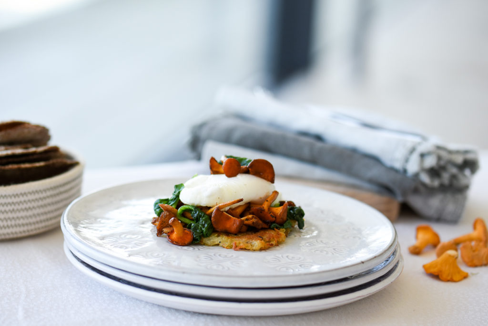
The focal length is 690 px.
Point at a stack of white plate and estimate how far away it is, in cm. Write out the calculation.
Location: (227, 275)
Opposite edges: (66, 246), (402, 265)
Size in pixels = √((402 - 66)² + (265 - 246)²) = 337 px
Actual size ≈ 24.8 cm
Distance from the camera = focal length · actual size / size in pixels = 690 · 24.8 / 337 = 50.8 cm
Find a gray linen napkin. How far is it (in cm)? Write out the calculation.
Location: (333, 161)
Opposite edges: (195, 126), (462, 206)
Size in pixels = √((462 - 195)² + (206 - 126)²) = 279 px
Actual size ≈ 31.0 cm
Distance from the camera = focal length · actual size / size in pixels = 690 · 31.0 / 279 = 76.7 cm
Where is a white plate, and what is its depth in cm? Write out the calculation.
Location: (240, 305)
Opposite edges: (67, 257), (389, 283)
Size in pixels = √((389 - 67)² + (283 - 257)²) = 323 px
Actual size ≈ 22.4 cm
Distance from the camera = focal length · actual size / size in pixels = 690 · 22.4 / 323 = 47.9 cm
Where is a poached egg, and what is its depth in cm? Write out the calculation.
Location: (225, 190)
Opposite edges: (179, 194), (274, 187)
Size in pixels = √((274 - 179)² + (194 - 187)²) = 95 px
Actual size ≈ 7.7 cm
Distance from the camera = focal length · actual size / size in pixels = 690 · 7.7 / 95 = 55.9 cm
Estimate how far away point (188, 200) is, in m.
0.561
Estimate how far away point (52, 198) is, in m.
0.630
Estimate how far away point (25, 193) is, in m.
0.609
